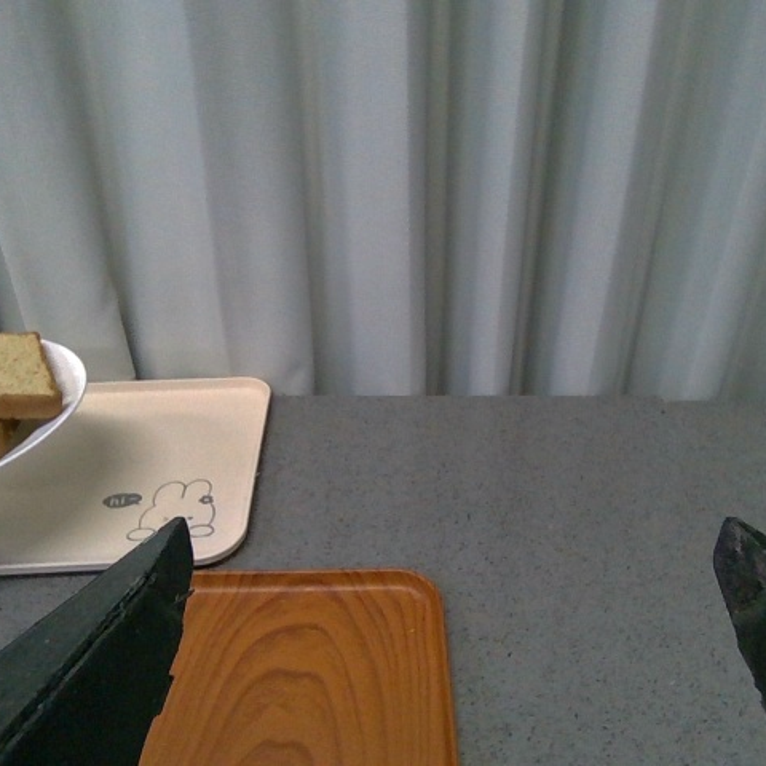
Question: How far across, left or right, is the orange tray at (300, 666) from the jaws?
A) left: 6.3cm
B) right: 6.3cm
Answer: A) left: 6.3cm

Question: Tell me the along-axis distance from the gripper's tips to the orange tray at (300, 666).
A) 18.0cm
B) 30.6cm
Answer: A) 18.0cm

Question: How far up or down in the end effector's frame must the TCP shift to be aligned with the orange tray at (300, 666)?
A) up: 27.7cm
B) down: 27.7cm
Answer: B) down: 27.7cm

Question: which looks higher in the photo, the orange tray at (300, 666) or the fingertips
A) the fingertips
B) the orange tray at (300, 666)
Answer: A) the fingertips

